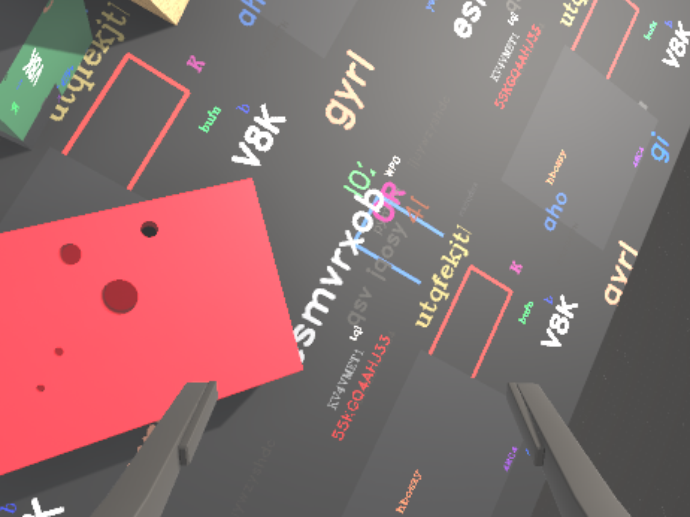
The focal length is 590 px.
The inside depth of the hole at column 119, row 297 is 3.7 centimetres.
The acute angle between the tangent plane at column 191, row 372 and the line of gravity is 90°.
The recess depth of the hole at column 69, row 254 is 1.6 centimetres.
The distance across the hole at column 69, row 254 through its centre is 1.1 centimetres.
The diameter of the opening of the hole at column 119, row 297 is 1.9 centimetres.
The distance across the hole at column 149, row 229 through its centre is 0.9 centimetres.
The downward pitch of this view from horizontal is 72°.
